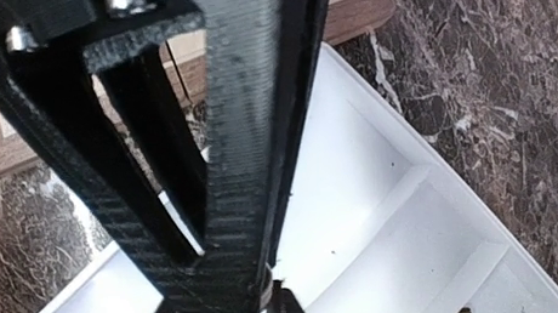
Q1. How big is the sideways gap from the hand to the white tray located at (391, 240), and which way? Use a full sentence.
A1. The left-right offset of the white tray with respect to the end effector is 10.5 centimetres to the right.

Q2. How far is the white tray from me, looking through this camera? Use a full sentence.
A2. The white tray has a depth from the camera of 24.3 centimetres.

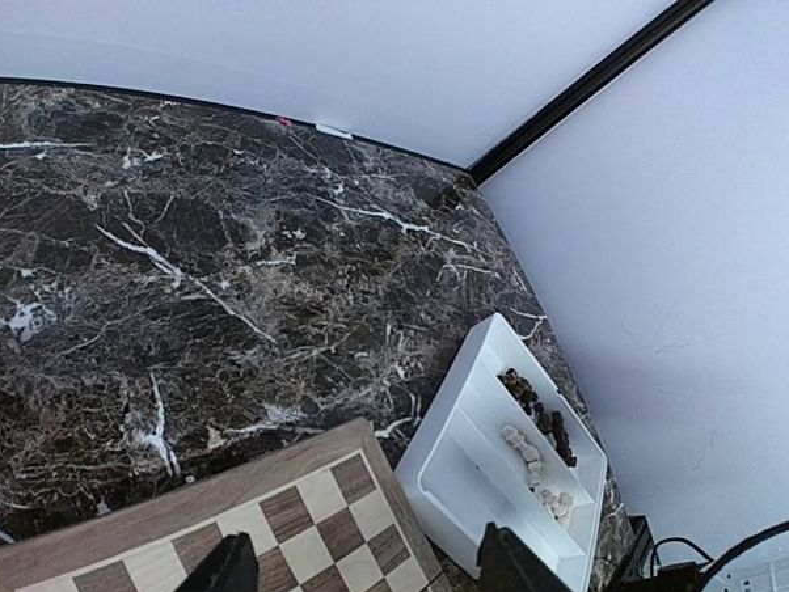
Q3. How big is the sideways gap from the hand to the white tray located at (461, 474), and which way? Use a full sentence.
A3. The left-right offset of the white tray with respect to the end effector is 9.5 centimetres to the right.

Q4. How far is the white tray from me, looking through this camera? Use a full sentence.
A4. The white tray has a depth from the camera of 40.3 centimetres.

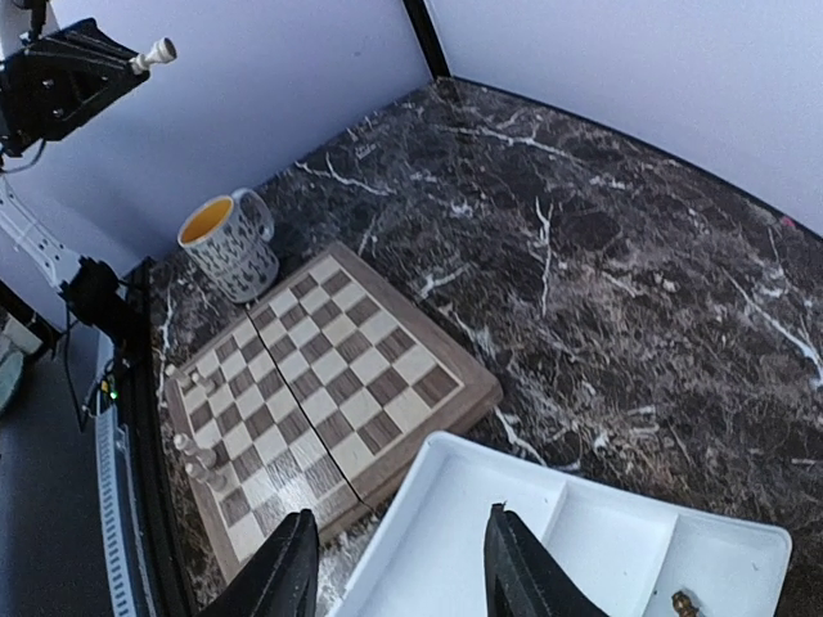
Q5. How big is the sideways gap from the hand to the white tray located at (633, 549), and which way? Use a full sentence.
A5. The left-right offset of the white tray with respect to the end effector is 15.8 centimetres to the right.

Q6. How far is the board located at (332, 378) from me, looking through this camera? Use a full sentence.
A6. The board has a depth from the camera of 39.9 centimetres.

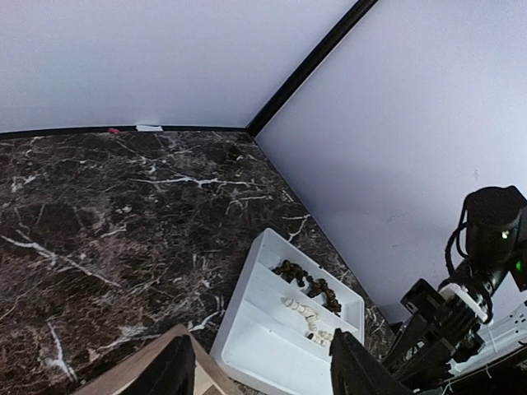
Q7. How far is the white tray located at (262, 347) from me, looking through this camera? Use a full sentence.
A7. The white tray has a depth from the camera of 38.5 centimetres.

